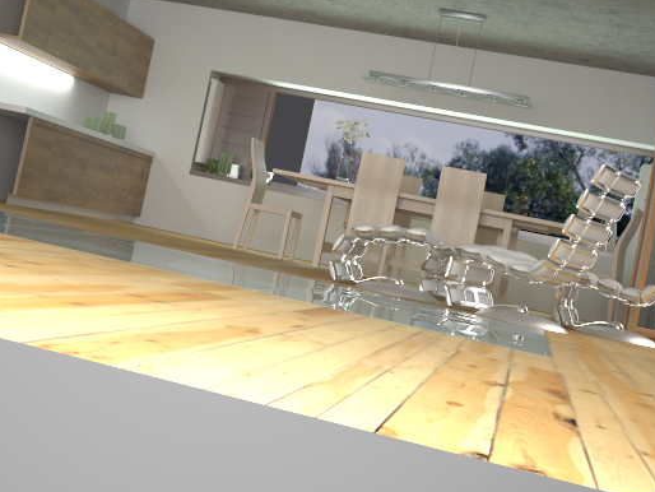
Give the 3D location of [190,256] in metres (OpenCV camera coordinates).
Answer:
(-0.75, 0.06, 6.20)

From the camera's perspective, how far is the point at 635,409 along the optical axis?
2.75 metres

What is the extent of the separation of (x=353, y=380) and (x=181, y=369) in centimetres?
45

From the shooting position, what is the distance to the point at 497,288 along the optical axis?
30.5 ft

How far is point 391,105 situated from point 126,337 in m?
10.2

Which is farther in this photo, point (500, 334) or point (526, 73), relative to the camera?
point (526, 73)

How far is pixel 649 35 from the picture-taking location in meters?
9.52

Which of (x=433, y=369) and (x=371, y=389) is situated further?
(x=433, y=369)

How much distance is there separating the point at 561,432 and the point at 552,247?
461cm

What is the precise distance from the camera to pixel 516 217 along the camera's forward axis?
9.19 meters

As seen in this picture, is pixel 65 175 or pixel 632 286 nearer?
pixel 632 286

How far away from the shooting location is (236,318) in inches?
113

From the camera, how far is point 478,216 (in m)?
9.11

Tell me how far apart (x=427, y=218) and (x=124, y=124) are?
12.2ft

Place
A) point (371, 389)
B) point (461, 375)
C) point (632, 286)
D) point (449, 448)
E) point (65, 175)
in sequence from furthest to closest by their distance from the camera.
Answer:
point (65, 175), point (632, 286), point (461, 375), point (371, 389), point (449, 448)

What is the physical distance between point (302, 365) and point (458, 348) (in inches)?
56.6

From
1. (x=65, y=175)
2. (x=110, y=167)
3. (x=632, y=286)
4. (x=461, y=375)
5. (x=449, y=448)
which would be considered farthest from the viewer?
(x=110, y=167)

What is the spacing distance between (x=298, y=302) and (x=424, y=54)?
788 centimetres

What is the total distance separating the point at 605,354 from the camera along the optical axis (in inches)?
203

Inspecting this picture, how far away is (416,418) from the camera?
69.6 inches

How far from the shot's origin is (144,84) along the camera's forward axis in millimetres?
12073

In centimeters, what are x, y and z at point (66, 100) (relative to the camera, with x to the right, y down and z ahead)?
(-261, -146, 1109)

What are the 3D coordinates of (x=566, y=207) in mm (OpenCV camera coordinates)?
(2412, -405, 11748)
